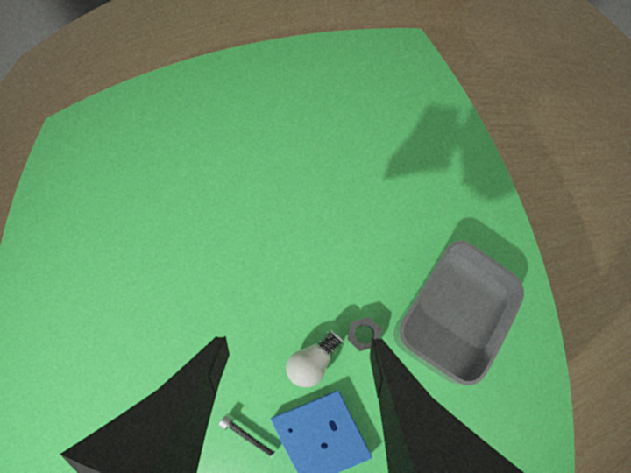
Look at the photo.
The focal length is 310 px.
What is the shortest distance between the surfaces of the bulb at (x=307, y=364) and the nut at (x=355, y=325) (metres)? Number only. 0.004
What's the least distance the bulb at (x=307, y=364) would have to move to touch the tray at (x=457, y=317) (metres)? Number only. 0.043
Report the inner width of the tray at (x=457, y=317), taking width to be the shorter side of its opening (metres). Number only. 0.080
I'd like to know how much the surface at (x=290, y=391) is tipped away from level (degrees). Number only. 0
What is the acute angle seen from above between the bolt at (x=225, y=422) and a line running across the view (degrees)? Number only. 33
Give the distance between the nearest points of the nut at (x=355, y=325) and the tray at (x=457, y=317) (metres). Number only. 0.012
